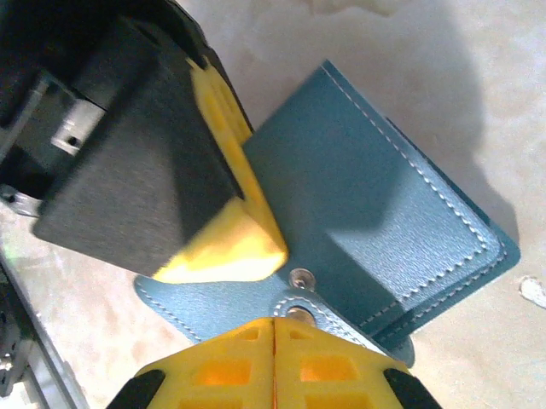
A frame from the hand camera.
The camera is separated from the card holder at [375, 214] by 8.8 centimetres.
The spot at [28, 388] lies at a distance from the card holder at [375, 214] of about 33.8 centimetres.
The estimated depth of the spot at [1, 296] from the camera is 31.2 centimetres.
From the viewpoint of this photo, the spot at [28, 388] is 28.0 centimetres away.
